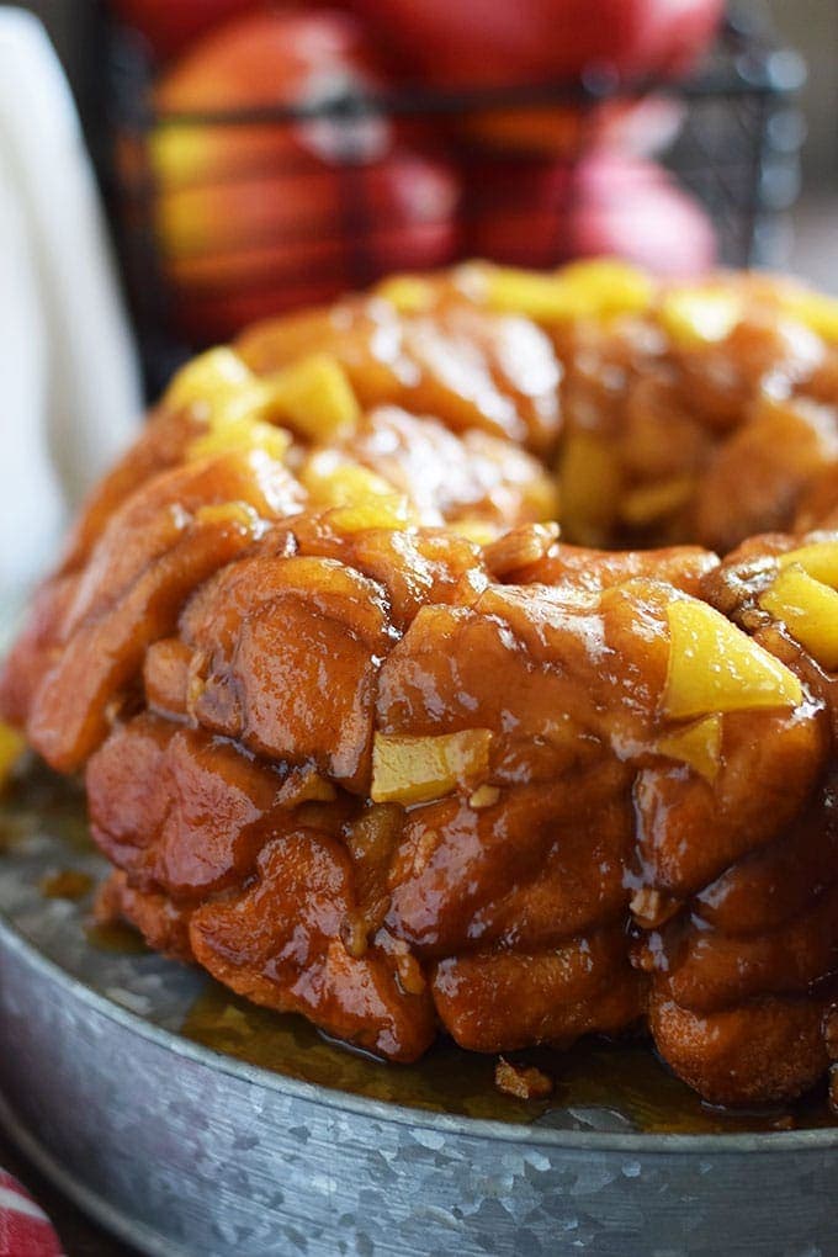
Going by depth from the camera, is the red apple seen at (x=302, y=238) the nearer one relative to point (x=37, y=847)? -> No.
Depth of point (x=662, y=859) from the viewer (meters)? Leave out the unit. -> 0.339
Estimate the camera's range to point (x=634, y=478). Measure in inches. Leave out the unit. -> 17.6
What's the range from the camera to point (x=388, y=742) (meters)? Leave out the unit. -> 0.346
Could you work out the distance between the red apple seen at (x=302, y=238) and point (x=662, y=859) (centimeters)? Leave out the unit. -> 28.1
